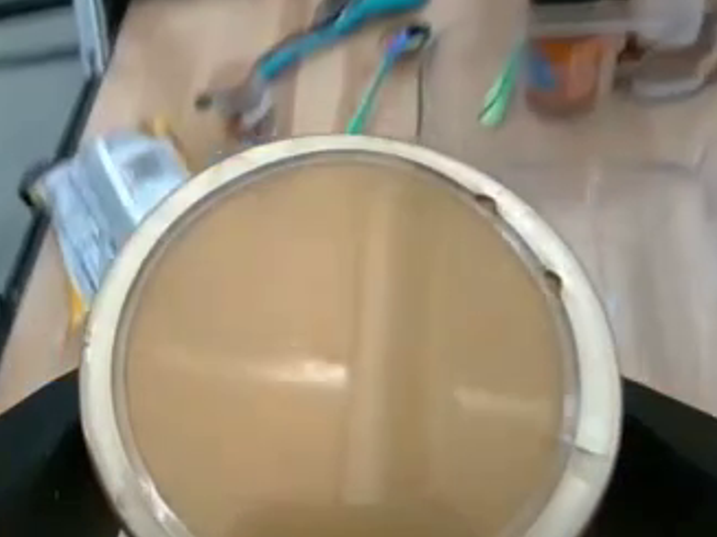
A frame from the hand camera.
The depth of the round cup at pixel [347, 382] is 0.08 m.
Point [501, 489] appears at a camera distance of 0.07 m.
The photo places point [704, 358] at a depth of 0.38 m.
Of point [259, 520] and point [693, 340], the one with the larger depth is point [693, 340].
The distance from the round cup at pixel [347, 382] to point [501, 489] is 0.02 m.
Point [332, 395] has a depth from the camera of 0.08 m.
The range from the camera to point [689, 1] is 0.42 m.
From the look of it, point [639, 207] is 0.43 m from the camera.
